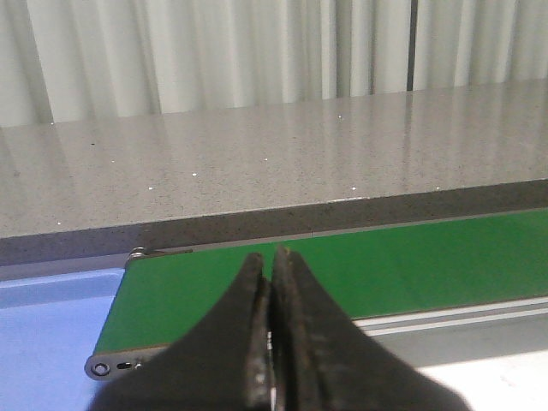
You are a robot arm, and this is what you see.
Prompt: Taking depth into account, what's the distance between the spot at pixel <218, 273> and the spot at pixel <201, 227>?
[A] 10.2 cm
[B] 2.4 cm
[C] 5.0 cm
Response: A

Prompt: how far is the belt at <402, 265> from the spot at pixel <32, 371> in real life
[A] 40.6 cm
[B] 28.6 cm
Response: A

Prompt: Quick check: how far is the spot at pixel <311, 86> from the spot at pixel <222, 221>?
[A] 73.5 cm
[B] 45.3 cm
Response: A

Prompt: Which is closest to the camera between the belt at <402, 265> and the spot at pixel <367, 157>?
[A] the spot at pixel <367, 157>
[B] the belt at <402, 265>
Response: B

